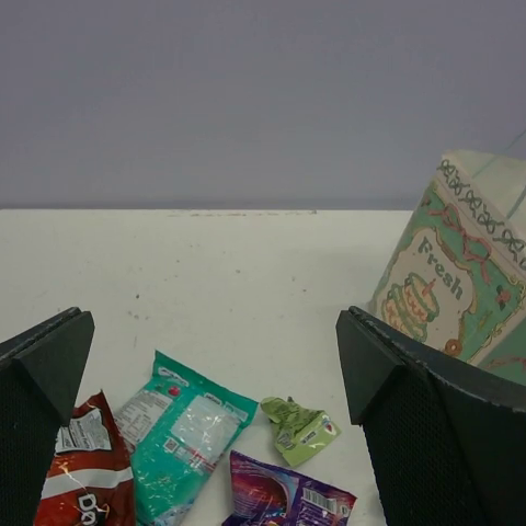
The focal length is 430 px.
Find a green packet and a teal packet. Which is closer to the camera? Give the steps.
Green packet: at (305, 432), depth ≈ 49.6 cm
Teal packet: at (180, 422), depth ≈ 45.0 cm
Compare the depths: 45.0 < 49.6
Closer: teal packet
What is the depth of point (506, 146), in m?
0.864
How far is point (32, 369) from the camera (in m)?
0.104
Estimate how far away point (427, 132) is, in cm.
79.8
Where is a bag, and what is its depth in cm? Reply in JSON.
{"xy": [478, 284], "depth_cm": 44.1}
